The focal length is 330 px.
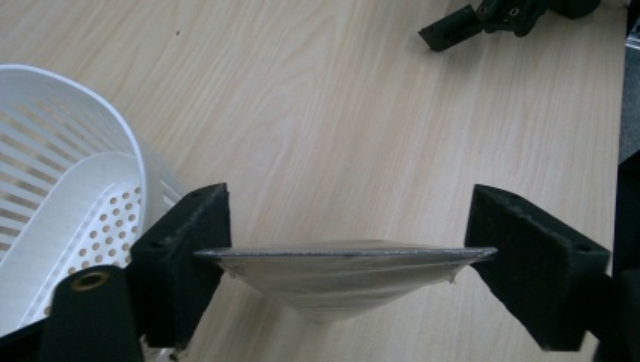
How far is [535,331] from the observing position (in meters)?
0.073

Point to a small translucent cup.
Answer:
[340,285]

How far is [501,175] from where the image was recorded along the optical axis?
0.749 feet

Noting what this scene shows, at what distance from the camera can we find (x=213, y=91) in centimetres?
25.1

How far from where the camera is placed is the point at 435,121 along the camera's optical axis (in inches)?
9.59

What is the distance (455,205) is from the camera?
0.221 metres

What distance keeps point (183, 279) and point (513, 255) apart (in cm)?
7.8

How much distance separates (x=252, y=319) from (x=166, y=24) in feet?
0.804

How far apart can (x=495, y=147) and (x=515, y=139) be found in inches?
0.67

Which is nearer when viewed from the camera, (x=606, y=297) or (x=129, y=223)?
(x=606, y=297)

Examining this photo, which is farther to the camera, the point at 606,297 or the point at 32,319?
the point at 32,319

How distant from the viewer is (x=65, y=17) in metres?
0.276

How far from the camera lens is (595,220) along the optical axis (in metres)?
0.218

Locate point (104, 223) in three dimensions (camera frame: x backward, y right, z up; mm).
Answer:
(-211, -139, -28)

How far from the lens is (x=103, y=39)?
268mm

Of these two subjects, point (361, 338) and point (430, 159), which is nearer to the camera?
point (361, 338)

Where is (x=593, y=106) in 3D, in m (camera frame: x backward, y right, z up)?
(-0.249, 0.210, 0.057)

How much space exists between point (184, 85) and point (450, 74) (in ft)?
0.683
